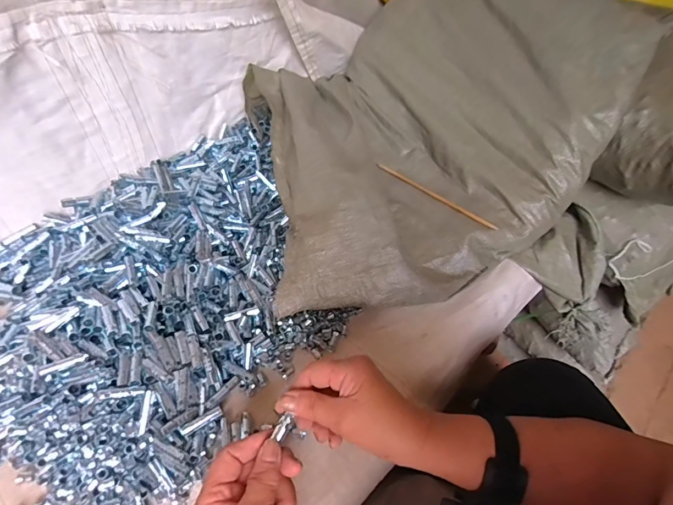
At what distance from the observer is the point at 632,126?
53.3 cm

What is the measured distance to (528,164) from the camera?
55.1 centimetres

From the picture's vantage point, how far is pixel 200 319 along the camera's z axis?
1.599 ft

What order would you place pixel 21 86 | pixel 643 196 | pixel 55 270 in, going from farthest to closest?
pixel 643 196
pixel 55 270
pixel 21 86

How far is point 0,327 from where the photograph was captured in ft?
1.597

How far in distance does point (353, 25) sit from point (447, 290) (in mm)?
532

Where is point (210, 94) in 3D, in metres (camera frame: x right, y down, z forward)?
(-0.198, -0.252, 0.632)

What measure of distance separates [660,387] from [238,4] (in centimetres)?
148.7

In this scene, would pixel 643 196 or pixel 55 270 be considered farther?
pixel 643 196

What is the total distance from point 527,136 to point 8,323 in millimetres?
720

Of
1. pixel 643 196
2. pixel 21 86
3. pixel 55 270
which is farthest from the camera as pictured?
pixel 643 196

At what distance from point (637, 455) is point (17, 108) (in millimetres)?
717

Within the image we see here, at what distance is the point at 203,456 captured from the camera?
0.401 metres

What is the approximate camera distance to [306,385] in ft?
1.150

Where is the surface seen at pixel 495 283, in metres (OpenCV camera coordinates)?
(0.233, 0.045, 0.540)

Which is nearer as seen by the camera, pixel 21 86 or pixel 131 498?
pixel 131 498

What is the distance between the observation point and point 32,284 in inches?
20.61

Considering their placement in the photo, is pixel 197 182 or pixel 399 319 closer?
pixel 399 319

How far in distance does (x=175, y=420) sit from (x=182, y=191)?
318 mm

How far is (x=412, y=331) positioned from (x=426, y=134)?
33.6 centimetres

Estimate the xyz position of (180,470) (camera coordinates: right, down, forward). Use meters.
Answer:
(-0.148, 0.209, 0.383)

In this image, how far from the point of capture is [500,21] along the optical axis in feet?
1.970

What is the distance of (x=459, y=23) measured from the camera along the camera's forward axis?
62.4 centimetres
